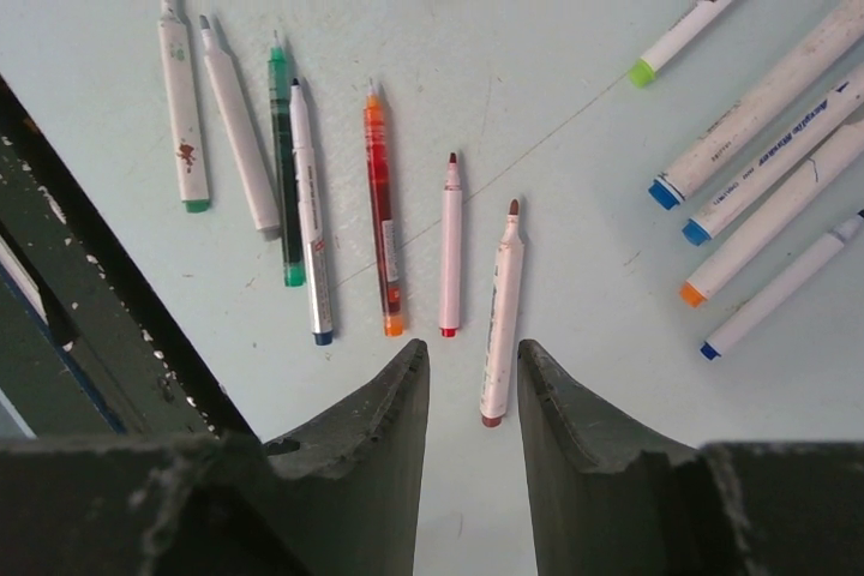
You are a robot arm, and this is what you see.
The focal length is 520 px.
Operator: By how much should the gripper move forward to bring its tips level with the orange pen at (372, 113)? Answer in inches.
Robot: 5.3 inches
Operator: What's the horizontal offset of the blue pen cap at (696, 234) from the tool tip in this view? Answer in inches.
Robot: right: 3.8 inches
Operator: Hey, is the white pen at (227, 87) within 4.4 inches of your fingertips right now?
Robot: no
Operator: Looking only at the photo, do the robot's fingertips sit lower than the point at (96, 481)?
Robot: no
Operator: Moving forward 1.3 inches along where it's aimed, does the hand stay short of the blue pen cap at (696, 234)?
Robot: yes
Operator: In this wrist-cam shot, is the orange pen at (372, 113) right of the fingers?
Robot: no
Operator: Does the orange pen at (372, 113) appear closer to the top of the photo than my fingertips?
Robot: yes
